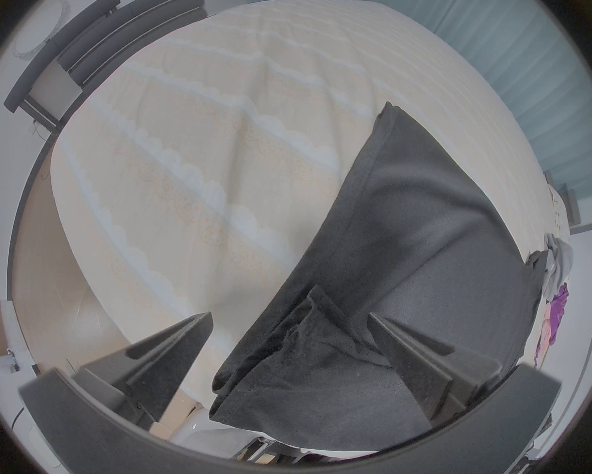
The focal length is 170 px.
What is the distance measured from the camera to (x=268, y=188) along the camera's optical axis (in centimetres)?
12.0

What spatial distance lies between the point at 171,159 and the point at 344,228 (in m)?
0.149

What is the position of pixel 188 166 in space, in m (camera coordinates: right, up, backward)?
(-0.084, 0.055, -0.114)

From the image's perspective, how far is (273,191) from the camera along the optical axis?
0.120 meters

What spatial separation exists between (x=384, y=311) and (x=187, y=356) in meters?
0.130

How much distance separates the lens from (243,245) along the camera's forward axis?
11.3 centimetres

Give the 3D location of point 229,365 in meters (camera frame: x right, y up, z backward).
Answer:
(-0.046, -0.092, -0.099)

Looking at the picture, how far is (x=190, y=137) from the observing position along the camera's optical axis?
11.7 cm

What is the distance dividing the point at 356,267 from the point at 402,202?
68 mm

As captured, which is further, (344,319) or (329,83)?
(329,83)

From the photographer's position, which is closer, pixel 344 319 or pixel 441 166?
pixel 344 319

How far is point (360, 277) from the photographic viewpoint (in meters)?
0.115

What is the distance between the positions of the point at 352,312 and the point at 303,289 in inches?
1.53

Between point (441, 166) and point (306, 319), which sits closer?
point (306, 319)

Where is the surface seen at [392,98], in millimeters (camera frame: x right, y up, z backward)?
(116, 164, -151)

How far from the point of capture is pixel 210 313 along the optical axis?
0.090m

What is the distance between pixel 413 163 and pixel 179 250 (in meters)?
0.207

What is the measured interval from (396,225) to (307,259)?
76mm

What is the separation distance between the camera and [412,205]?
127 millimetres

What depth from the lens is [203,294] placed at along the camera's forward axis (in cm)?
10.5

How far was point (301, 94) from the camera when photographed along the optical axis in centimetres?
13.5
